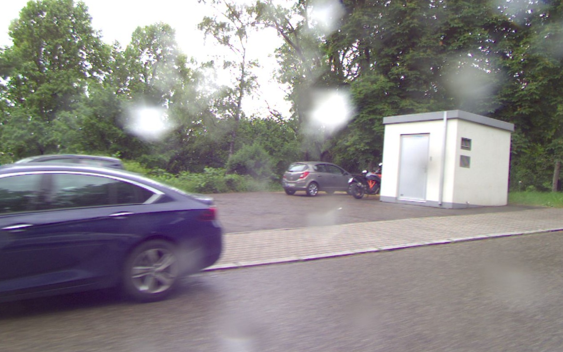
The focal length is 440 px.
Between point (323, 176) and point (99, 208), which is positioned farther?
point (323, 176)

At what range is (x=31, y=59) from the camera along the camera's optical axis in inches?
1414

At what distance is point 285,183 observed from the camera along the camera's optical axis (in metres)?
20.1

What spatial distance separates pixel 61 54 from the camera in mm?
36436

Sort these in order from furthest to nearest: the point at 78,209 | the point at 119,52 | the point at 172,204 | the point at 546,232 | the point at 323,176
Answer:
the point at 119,52
the point at 323,176
the point at 546,232
the point at 172,204
the point at 78,209

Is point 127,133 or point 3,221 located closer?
point 3,221

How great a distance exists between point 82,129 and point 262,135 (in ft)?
37.6

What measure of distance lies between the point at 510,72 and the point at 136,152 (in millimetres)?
20992

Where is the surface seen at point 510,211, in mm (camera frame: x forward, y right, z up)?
(13491, 6523, -946)

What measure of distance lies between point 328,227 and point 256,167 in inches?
596

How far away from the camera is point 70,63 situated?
37.5 meters

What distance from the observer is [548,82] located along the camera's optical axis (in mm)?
20126

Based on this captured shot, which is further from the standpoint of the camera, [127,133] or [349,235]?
[127,133]

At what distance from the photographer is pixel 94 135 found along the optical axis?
2370 centimetres

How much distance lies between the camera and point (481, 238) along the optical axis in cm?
950

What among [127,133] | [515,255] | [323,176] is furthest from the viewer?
[127,133]

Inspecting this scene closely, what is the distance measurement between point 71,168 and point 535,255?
7.18 meters

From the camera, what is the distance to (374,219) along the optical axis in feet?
36.0

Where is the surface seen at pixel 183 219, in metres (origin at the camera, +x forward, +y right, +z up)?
(5.04, -1.13, -0.48)

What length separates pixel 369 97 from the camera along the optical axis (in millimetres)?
22638

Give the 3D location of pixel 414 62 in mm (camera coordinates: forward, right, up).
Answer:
(25712, 7456, 6226)

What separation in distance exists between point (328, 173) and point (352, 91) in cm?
449

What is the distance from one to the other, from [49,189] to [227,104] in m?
24.8
